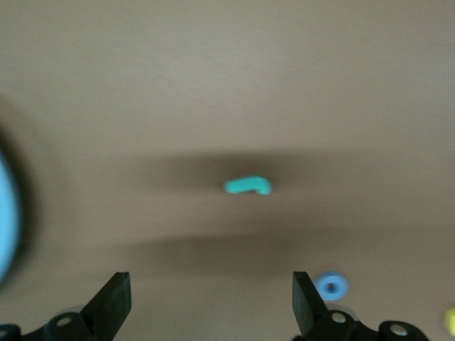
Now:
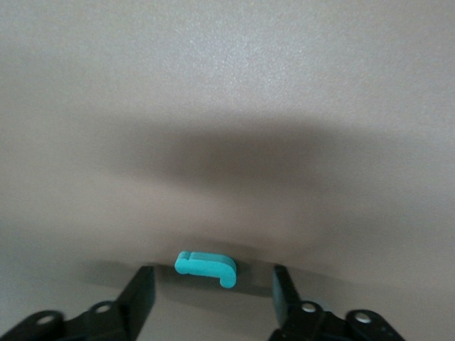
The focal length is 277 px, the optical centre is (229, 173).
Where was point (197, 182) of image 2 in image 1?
[229, 131]
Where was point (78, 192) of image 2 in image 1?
[155, 160]
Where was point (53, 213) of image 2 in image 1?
[141, 179]
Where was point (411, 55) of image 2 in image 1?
[331, 21]
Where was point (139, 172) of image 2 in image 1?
[192, 134]
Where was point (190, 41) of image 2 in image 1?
[205, 46]
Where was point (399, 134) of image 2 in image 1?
[339, 67]
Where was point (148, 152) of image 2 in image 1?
[195, 120]
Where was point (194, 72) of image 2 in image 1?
[212, 63]
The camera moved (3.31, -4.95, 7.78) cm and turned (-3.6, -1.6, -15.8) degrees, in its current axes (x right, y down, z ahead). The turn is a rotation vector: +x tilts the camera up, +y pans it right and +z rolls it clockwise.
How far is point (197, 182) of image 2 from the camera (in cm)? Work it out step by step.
Same point in image 1: (229, 131)
Lens distortion: small
Corrected for the turn = (229, 131) rotated by (3.6, 1.6, 15.8) degrees = (251, 116)
Parallax in y = 116 - 182 = -66 px
Pixels from centre = 116 - 173 = -57 px
Depth = (focal length × move down - pixels from centre × move ahead) / parallax = (277 × (-4.95) - (-57) × 7.78) / (-66) = (-1371.15 - (-443.46)) / (-66) = -927.69 / (-66) = 14.1 cm
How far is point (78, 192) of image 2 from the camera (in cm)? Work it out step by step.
Same point in image 1: (155, 160)
Lens distortion: small
Corrected for the turn = (155, 160) rotated by (3.6, 1.6, 15.8) degrees = (171, 124)
Parallax in x = 171 - 78 = 93 px
Pixels from centre = 171 - 229 = -58 px
Depth = (focal length × move right - pixels from centre × move ahead) / parallax = (277 × 3.31 - (-58) × 7.78) / 93 = (916.87 - (-451.24)) / 93 = 1368.11 / 93 = 14.7 cm
